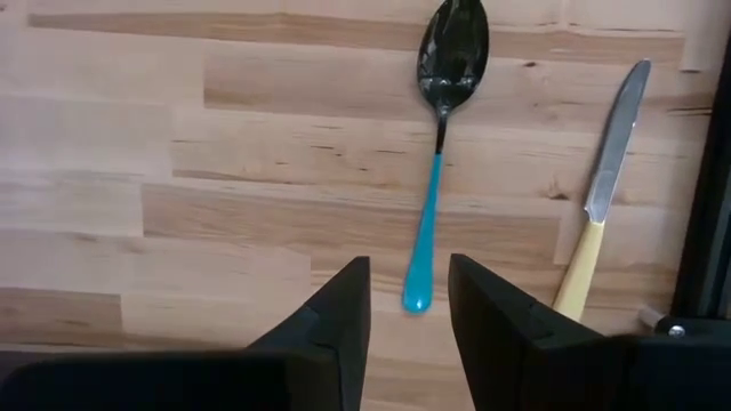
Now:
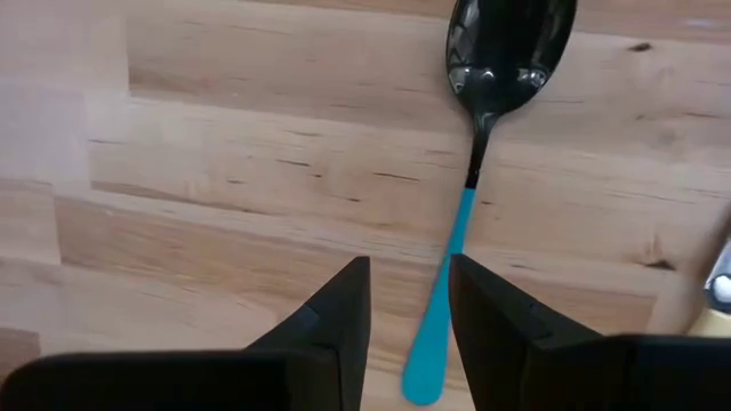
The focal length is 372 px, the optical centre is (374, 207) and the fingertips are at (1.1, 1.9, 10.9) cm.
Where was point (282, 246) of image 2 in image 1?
[313, 206]
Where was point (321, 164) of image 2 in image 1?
[341, 147]
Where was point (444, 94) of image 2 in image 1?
[417, 96]
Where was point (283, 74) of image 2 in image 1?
[314, 89]
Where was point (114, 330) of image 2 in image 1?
[183, 285]
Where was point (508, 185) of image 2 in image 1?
[462, 153]
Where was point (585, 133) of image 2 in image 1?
[504, 116]
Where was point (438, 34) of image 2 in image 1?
[411, 60]
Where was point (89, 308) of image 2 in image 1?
[164, 269]
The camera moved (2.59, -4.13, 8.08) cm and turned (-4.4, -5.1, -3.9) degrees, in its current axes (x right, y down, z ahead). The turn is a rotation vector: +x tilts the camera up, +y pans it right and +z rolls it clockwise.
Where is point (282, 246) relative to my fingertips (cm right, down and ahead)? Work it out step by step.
In image 1: (313, 206)
Lens distortion: small
Without the rotation = (313, 206) rotated by (4.4, 5.1, 3.9) degrees = (348, 175)
Disparity in y = 175 - 246 = -71 px
Pixels from centre = 175 - 207 = -32 px
Depth = (focal length * move down - pixels from centre * move ahead) / disparity = (372 * (-4.13) - (-32) * 8.08) / (-71) = (-1536.36 - (-258.56)) / (-71) = -1277.8 / (-71) = 18.0 cm
Right of the camera = (x - centre x) * depth / focal length = (282 - 374) * 18.0 / 372 = -4.5 cm
Down from the camera = (y - centre y) * depth / focal length = (246 - 207) * 18.0 / 372 = 1.9 cm
From the fingertips = (right, down, depth) - fingertips = (-4.5, 1.9, 18.0) - (1.1, 1.9, 10.9) = (-5.6, 0.0, 7.1) cm
Would closing now pinch that exact spot? no
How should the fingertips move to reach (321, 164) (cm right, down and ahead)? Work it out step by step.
In image 1: (341, 147)
Lens distortion: small
Without the rotation = (341, 147) rotated by (4.4, 5.1, 3.9) degrees = (379, 117)
Disparity in x = 379 - 321 = 58 px
Pixels from centre = 379 - 374 = 5 px
Depth = (focal length * move right - pixels from centre * move ahead) / disparity = (372 * 2.59 - 5 * 8.08) / 58 = (963.48 - 40.4) / 58 = 923.08 / 58 = 15.9 cm
Right of the camera = (x - centre x) * depth / focal length = (321 - 374) * 15.9 / 372 = -2.3 cm
Down from the camera = (y - centre y) * depth / focal length = (164 - 207) * 15.9 / 372 = -1.8 cm
From the fingertips = (right, down, depth) - fingertips = (-2.3, -1.8, 15.9) - (1.1, 1.9, 10.9) = (-3.4, -3.7, 5.0) cm
Would closing now pinch that exact spot? no
